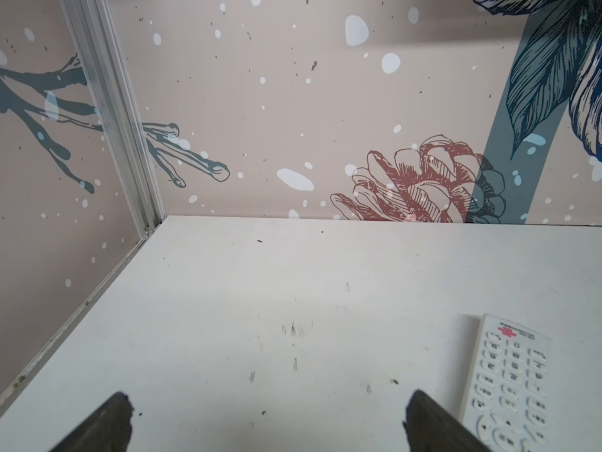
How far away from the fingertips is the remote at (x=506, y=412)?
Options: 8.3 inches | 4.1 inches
8.3 inches
